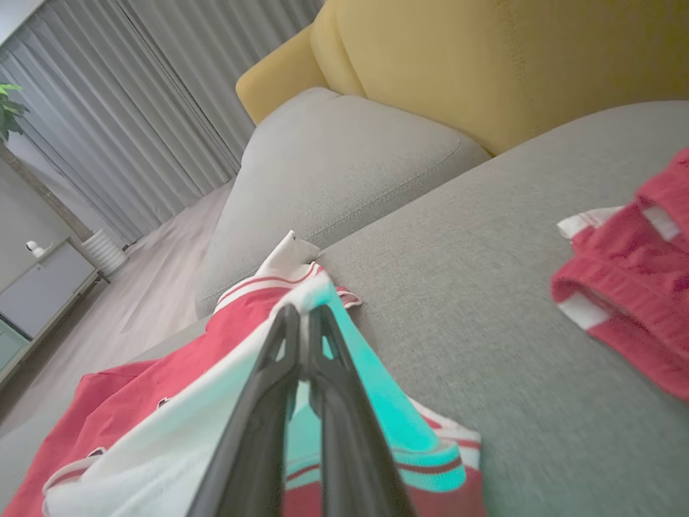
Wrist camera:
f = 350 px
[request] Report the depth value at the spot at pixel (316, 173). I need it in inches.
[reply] 27.2 inches, roughly.
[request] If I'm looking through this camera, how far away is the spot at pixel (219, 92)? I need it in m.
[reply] I'd estimate 3.275 metres.
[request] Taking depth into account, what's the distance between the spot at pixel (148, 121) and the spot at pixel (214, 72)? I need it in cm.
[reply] About 79.4 centimetres.
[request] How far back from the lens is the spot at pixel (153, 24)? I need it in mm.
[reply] 2960 millimetres, roughly.
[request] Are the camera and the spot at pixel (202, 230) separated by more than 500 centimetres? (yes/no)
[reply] no
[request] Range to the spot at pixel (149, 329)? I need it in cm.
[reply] It's about 153.8 centimetres away.
